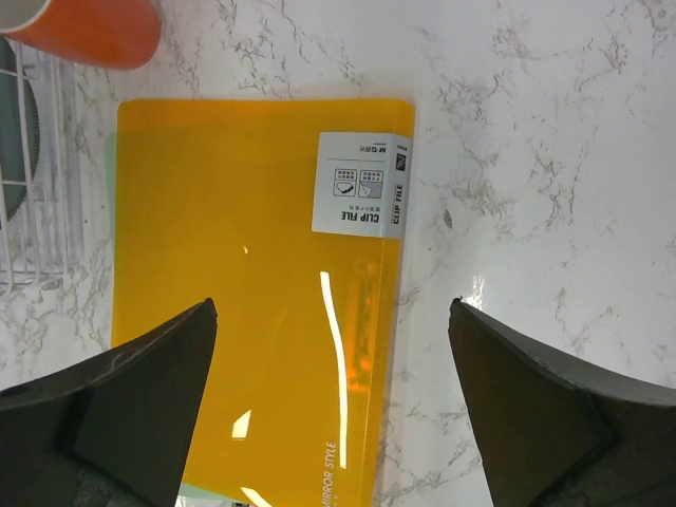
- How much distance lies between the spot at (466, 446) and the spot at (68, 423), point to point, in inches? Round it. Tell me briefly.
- Around 12 in.
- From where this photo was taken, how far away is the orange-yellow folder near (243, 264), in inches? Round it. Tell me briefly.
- Roughly 13 in.
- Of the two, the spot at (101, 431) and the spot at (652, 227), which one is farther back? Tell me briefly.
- Looks like the spot at (652, 227).
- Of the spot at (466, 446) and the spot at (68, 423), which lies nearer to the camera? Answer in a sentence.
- The spot at (68, 423) is nearer.
